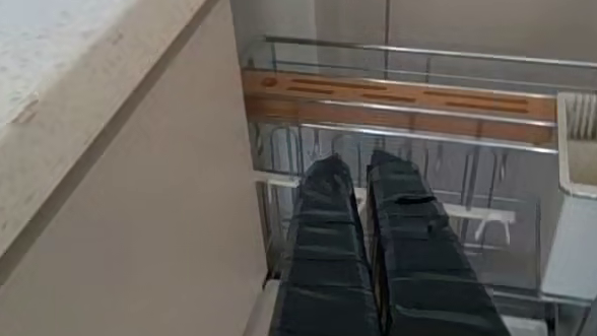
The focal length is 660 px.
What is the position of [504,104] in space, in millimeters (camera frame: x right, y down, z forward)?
(212, -66, 693)

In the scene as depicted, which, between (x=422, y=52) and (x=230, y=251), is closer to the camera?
(x=230, y=251)

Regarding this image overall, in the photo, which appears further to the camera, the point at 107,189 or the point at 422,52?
the point at 422,52

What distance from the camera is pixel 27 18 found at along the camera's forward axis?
0.31 m

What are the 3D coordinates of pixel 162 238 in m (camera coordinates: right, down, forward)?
(-0.088, 0.045, 0.423)

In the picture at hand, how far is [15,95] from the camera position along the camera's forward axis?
0.843ft

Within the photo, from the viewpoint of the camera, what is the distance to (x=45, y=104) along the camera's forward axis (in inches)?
10.31

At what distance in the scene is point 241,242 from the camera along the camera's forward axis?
23.28 inches

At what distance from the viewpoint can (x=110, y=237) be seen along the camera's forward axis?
0.35m

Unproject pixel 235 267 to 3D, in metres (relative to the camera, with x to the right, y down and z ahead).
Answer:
(-0.057, 0.088, 0.576)

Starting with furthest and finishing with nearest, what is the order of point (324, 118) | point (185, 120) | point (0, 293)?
point (324, 118), point (185, 120), point (0, 293)

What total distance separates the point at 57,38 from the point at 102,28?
0.02 metres

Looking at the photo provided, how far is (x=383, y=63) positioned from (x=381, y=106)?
0.690 feet

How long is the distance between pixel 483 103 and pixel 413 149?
0.301 feet

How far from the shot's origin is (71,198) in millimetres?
315

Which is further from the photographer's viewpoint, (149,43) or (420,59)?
(420,59)

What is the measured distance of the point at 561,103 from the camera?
0.68 meters

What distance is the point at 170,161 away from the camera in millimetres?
426

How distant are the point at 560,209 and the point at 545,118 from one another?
0.356 ft

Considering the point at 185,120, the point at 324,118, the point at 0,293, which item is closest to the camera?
the point at 0,293

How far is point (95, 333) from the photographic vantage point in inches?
13.55

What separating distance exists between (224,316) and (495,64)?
0.52 meters

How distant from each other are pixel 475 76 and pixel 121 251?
0.65 meters
